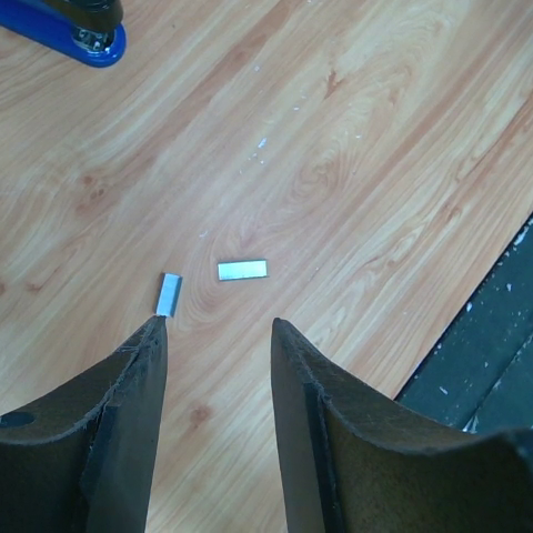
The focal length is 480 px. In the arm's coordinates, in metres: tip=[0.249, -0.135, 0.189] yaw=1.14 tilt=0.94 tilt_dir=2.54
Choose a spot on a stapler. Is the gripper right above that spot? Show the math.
Stapler: at (73, 27)
Going straight down, the gripper lands at: (158, 304)
Offset right in the image ≈ -0.058 m
Offset up in the image ≈ 0.175 m
Image right, in the arm's axes = (cos(yaw), sin(yaw)) = (cos(1.14), sin(1.14)) = (0.418, 0.909)
Image up, in the arm's axes = (-sin(yaw), cos(yaw)) = (-0.909, 0.418)
Move = offset right × image right + offset up × image up = -0.058 × (0.418, 0.909) + 0.175 × (-0.909, 0.418) = (-0.183, 0.020) m
Target = tip + move = (0.249, -0.135) + (-0.183, 0.020) = (0.066, -0.115) m
Distance to move = √((-0.183)² + 0.020²) = 0.184 m
Lined up (within 0.02 m)? 0.184 ≥ 0.02, so no
